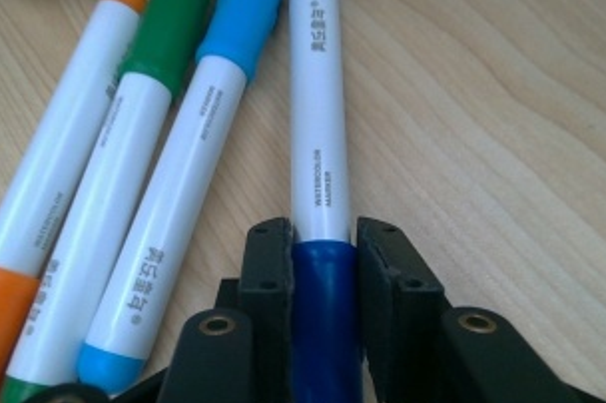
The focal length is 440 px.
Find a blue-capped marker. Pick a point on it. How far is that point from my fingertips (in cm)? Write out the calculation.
Where the fingertips would meet: at (320, 248), depth ≈ 11.2 cm
Blue-capped marker: at (126, 320), depth ≈ 10.0 cm
Ahead = object depth − fingertip depth = 10.0 − 11.2 = -1.2 cm
Right of the fingertips ≈ -4.6 cm
Down from the fingertips ≈ 1.6 cm
Distance = √(ahead² + right² + down²) = √((-1.2)² + (-4.6)² + 1.6²) = 5.0 cm
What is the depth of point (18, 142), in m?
0.127
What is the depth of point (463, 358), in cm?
5.7
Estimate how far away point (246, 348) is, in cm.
6.0
